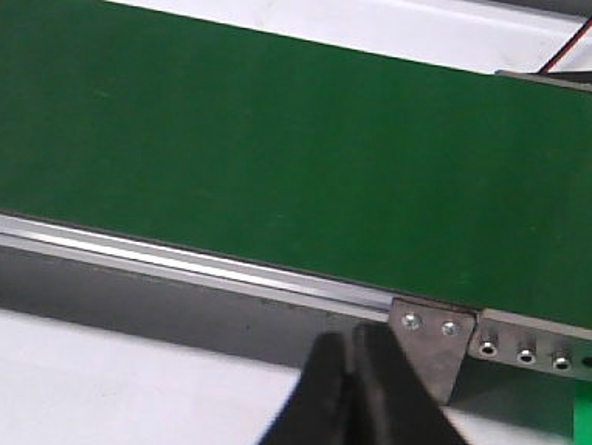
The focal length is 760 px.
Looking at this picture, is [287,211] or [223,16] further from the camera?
[223,16]

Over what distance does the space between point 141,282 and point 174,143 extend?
75mm

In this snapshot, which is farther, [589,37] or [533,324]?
[589,37]

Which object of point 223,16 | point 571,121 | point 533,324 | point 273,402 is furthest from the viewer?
point 223,16

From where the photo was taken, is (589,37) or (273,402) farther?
(589,37)

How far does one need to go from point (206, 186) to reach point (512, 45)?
0.290 m

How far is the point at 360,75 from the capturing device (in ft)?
1.260

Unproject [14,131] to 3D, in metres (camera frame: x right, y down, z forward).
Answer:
(-0.123, -0.041, 0.344)

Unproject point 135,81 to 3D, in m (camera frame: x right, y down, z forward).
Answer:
(-0.077, -0.068, 0.371)

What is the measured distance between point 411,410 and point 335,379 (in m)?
0.012

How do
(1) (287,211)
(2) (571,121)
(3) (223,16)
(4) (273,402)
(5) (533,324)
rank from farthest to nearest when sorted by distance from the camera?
1. (3) (223,16)
2. (2) (571,121)
3. (4) (273,402)
4. (1) (287,211)
5. (5) (533,324)

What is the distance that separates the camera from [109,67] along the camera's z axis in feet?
1.235

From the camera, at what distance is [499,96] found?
14.95 inches

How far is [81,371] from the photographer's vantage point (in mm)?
350

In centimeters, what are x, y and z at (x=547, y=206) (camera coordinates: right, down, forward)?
(11.2, -0.7, 33.3)

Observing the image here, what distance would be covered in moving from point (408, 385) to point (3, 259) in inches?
12.95

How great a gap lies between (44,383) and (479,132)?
228 millimetres

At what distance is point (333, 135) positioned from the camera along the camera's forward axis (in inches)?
13.99

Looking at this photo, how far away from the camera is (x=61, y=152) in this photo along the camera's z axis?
1.108 feet

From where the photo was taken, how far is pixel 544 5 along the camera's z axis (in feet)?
1.822

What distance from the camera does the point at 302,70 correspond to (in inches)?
15.14

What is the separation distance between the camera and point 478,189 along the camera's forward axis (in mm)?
337

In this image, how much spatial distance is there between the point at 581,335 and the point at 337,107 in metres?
0.155
